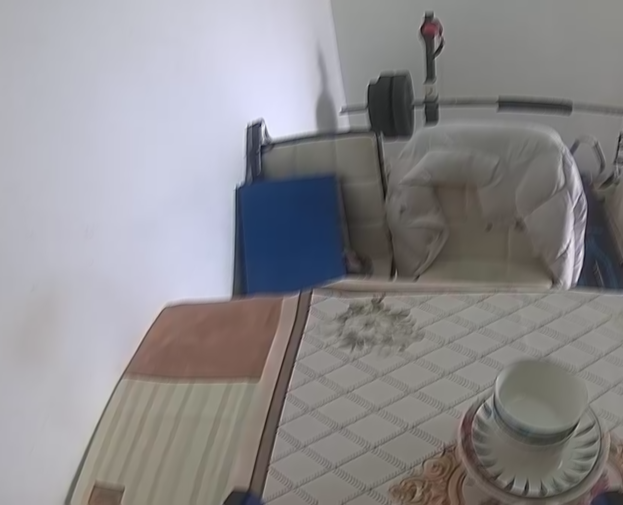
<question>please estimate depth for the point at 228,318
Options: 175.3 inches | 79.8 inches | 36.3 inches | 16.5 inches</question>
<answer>36.3 inches</answer>
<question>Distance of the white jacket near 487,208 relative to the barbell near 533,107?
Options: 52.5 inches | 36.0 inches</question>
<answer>36.0 inches</answer>
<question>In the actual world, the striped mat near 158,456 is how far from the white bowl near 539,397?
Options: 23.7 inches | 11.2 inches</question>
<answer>23.7 inches</answer>
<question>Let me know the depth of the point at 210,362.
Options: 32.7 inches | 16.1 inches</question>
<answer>32.7 inches</answer>
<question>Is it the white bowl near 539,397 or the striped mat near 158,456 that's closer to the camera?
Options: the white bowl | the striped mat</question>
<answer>the white bowl</answer>
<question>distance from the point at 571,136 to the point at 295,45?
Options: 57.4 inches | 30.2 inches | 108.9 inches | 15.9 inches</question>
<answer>57.4 inches</answer>
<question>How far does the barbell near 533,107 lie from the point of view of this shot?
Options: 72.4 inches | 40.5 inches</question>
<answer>72.4 inches</answer>
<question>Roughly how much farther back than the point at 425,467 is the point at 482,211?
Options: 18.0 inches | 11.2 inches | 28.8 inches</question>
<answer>28.8 inches</answer>
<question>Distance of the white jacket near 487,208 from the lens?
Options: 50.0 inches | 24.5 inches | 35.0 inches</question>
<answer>50.0 inches</answer>
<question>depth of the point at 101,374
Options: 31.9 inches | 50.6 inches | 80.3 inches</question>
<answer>31.9 inches</answer>
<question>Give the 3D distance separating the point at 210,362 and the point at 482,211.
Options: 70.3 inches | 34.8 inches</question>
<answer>34.8 inches</answer>
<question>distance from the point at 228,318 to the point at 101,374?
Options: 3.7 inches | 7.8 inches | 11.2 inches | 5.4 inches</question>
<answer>11.2 inches</answer>
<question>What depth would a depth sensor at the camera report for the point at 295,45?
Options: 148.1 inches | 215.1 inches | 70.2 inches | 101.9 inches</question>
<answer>70.2 inches</answer>
